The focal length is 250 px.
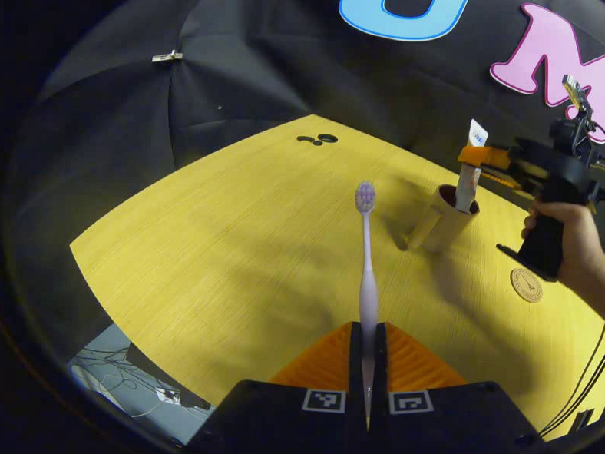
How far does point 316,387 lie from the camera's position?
0.082 meters

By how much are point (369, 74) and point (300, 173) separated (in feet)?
1.133

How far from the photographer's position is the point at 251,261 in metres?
0.302

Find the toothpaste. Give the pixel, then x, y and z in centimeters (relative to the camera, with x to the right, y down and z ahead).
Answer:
(466,191), at (22.2, -5.6, 29.5)

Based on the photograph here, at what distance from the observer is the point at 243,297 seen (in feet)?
0.867

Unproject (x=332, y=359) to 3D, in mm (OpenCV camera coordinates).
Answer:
(10, 69, 103)

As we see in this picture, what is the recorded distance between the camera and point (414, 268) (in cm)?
32.8

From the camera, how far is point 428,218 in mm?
295

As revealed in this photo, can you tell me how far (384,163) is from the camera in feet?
1.814

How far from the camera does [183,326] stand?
0.225m

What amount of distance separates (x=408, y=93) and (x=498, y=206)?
1.324 ft

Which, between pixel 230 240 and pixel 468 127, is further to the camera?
pixel 468 127

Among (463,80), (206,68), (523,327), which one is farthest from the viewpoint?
(206,68)

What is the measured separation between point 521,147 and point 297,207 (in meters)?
0.319

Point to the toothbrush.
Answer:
(365, 260)

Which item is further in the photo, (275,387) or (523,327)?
(523,327)

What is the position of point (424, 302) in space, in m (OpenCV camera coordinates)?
(0.151, 0.112, 0.287)

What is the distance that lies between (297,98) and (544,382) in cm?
92.6

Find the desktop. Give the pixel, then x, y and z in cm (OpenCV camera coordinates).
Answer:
(211,244), at (-11.8, 2.5, 31.2)

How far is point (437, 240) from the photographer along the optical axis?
13.32 inches
